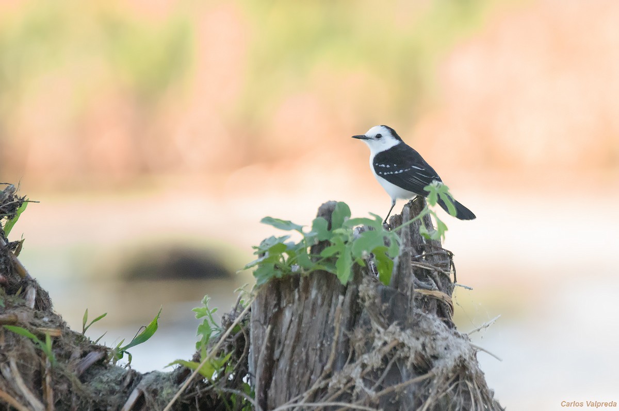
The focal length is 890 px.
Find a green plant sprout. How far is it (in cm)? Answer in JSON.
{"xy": [341, 243], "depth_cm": 71.7}
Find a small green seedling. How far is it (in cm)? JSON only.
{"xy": [135, 340], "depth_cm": 83.3}
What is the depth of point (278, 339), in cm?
75.3
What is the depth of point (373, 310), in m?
0.735
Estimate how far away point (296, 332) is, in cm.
74.7
